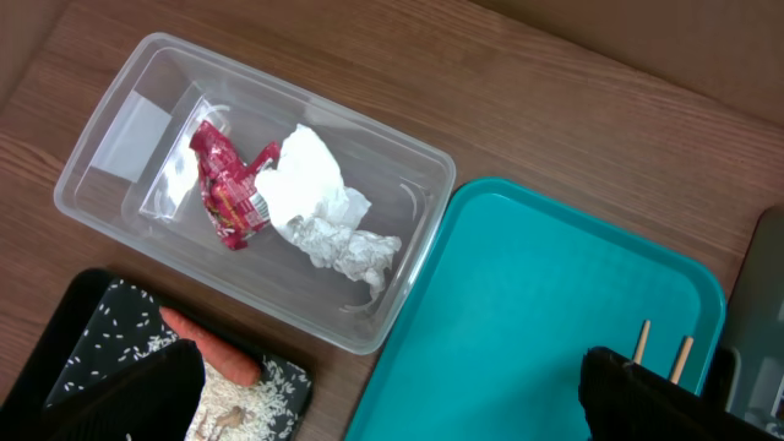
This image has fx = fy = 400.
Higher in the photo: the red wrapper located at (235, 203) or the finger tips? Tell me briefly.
In the photo, the red wrapper located at (235, 203) appears higher than the finger tips.

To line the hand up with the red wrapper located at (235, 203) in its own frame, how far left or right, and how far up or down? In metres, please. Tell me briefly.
You'd move 0.16 metres to the left and 0.09 metres down.

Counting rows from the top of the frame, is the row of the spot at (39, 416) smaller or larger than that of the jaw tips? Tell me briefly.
The row number is larger for the spot at (39, 416).

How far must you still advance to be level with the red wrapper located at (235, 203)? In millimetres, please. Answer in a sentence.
The forward distance from the fingertips along the gripper's pointing direction to the red wrapper located at (235, 203) is 303 millimetres.

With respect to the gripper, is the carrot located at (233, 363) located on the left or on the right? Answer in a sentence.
Relative to the end effector, the carrot located at (233, 363) falls on the left.

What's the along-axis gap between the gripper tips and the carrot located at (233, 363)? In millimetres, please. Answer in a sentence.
For the fingertips to be even with the carrot located at (233, 363), the arm must advance 224 millimetres.

